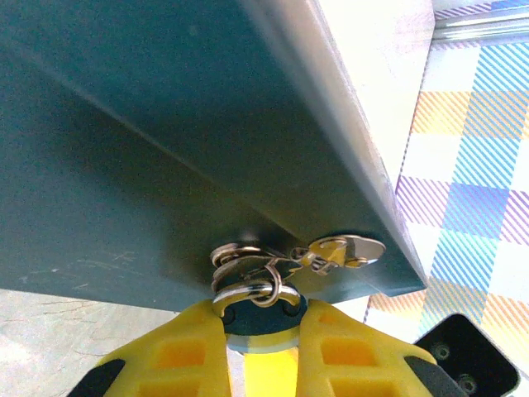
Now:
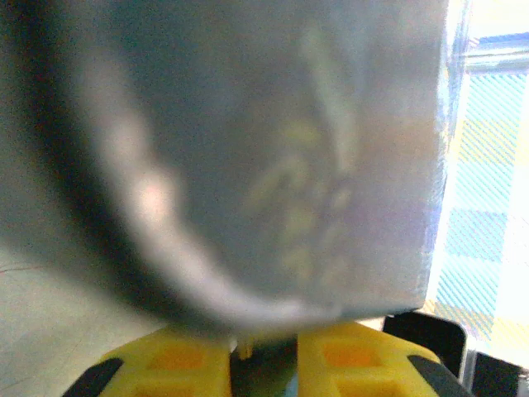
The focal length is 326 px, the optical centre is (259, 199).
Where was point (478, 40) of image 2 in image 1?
[489, 5]
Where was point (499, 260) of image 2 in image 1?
[497, 237]
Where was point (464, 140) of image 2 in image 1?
[470, 112]
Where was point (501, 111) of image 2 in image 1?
[511, 81]
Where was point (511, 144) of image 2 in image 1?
[518, 116]
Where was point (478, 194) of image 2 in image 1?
[479, 169]
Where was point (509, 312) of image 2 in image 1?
[503, 288]
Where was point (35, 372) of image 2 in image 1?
out of view
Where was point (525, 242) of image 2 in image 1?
[525, 219]
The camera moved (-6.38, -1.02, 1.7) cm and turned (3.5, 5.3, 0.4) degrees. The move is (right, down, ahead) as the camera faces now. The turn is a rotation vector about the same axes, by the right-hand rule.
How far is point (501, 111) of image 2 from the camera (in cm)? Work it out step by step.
Match in image 1: (511, 81)
Lens distortion: small
Corrected for the turn = (511, 81) rotated by (-3.5, -5.3, -0.4) degrees = (461, 108)
Disparity in x = 461 - 501 = -40 px
Pixels from centre = 461 - 259 = 202 px
Depth = (focal length * move right - pixels from centre * move ahead) / disparity = (326 * (-6.38) - 202 * 1.7) / (-40) = (-2079.88 - 343.4) / (-40) = -2423.28 / (-40) = 60.6 cm
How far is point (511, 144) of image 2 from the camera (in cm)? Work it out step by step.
Match in image 1: (518, 116)
Lens distortion: small
Corrected for the turn = (518, 116) rotated by (-3.5, -5.3, -0.4) degrees = (469, 140)
Disparity in x = 469 - 511 = -42 px
Pixels from centre = 469 - 259 = 210 px
Depth = (focal length * move right - pixels from centre * move ahead) / disparity = (326 * (-6.38) - 210 * 1.7) / (-42) = (-2079.88 - 357) / (-42) = -2436.88 / (-42) = 58.0 cm
